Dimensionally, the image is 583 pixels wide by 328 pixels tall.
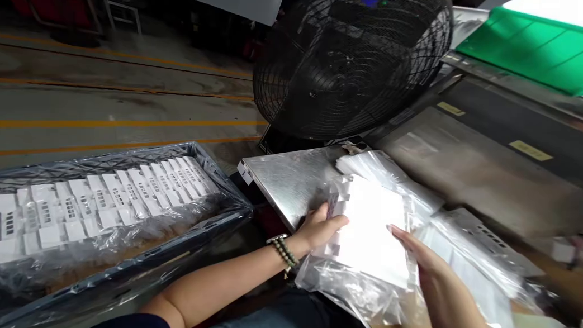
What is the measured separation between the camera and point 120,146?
105.6 cm

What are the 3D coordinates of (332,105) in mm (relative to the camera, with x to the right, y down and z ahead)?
(135, -259, 621)

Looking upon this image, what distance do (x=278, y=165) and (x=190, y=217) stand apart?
373 millimetres

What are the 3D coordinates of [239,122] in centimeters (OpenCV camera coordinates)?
(-51.5, -53.7, 170.5)

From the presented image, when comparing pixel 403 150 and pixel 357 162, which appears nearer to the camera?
pixel 357 162

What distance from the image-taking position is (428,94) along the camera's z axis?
59.2cm

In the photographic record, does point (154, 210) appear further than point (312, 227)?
Yes

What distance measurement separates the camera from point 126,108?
4.539 ft

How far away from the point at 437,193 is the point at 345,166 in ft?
1.08

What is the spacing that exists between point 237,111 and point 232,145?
22.92 inches

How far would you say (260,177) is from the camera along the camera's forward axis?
0.43 meters

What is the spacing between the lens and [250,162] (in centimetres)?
47.1

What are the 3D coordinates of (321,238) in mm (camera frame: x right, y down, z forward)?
(46, 155, 272)

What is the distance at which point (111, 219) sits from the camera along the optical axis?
0.40 meters

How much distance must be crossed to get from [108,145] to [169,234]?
1046mm

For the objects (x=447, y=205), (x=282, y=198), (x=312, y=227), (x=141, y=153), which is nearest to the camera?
(x=312, y=227)

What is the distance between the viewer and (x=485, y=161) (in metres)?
0.95

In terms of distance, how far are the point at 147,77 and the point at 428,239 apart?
2639mm

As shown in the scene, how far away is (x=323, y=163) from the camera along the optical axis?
23.83 inches

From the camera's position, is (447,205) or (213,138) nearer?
(447,205)

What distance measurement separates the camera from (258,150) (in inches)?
65.19

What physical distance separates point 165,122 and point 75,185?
109.0 centimetres

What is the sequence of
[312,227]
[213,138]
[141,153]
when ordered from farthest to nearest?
[213,138], [141,153], [312,227]
